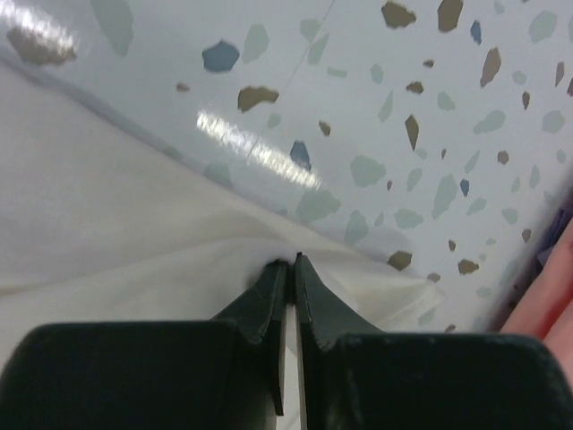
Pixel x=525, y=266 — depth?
25.6 centimeters
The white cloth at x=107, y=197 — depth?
14.7 centimeters
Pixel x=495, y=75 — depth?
19.8 centimeters
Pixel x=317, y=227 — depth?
18.8 centimeters
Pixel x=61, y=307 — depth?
14.8 centimeters
